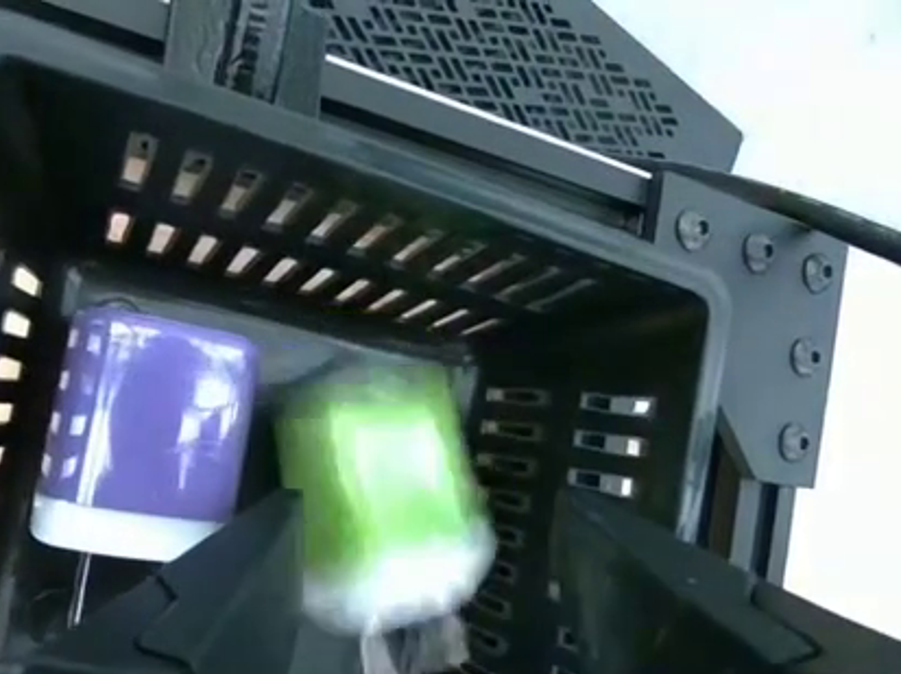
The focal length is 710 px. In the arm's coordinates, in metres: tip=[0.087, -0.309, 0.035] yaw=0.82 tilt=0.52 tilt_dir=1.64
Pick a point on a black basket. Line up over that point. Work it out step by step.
Black basket: pixel (105, 177)
Spot straight below the gripper: (398, 506)
Offset right in the image ≈ -0.047 m
Offset up in the image ≈ 0.049 m
Image right, in the arm's axes = (cos(yaw), sin(yaw)) = (cos(0.82), sin(0.82)) = (0.682, 0.731)
Image up, in the arm's axes = (-sin(yaw), cos(yaw)) = (-0.731, 0.682)
Move = offset right × image right + offset up × image up = -0.047 × (0.682, 0.731) + 0.049 × (-0.731, 0.682) = (-0.068, -0.001) m
New position = tip + move = (0.087, -0.309) + (-0.068, -0.001) = (0.019, -0.310) m
Distance to move = √((-0.068)² + (-0.001)²) = 0.068 m
Lined up already (within 0.02 m)? 0.068 ≥ 0.02, so no
